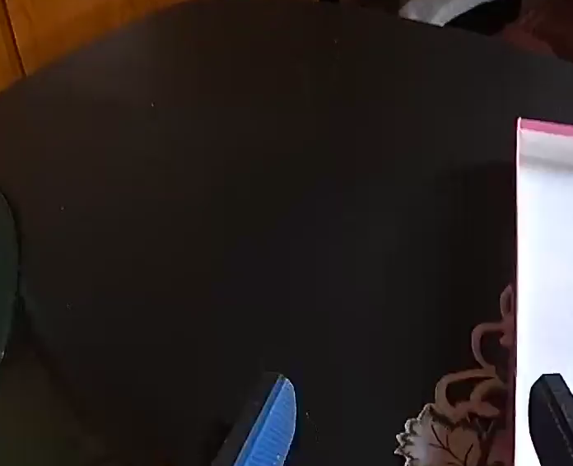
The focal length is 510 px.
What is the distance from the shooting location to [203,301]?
0.30 meters

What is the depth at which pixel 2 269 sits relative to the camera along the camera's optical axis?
352 millimetres

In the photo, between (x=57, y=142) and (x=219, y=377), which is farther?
(x=57, y=142)

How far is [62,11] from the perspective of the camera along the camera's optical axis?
72.5cm

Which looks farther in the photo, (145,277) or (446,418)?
(145,277)

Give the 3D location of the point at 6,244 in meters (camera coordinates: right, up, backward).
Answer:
(-0.234, -0.007, -0.372)

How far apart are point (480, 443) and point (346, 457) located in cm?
6.1

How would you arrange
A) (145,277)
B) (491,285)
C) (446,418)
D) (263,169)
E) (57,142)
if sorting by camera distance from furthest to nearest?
(57,142)
(263,169)
(145,277)
(491,285)
(446,418)

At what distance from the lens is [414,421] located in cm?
21.7

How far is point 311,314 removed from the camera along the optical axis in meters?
0.28

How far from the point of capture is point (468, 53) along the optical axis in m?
0.51

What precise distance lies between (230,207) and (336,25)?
0.36m

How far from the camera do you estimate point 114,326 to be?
293 mm

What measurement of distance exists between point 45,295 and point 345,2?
1159mm

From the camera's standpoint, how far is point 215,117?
457 millimetres

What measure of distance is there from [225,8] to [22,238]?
497 millimetres

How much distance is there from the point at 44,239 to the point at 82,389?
0.15m

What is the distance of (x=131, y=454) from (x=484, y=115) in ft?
1.24

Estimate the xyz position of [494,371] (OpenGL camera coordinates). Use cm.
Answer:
(10.0, -6.9, -22.7)

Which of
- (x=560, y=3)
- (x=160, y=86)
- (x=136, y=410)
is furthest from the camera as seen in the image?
(x=560, y=3)

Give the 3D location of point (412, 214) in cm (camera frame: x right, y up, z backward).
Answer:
(8.3, 1.2, -32.6)

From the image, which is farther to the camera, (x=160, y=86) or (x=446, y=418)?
(x=160, y=86)

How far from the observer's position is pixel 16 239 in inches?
14.72
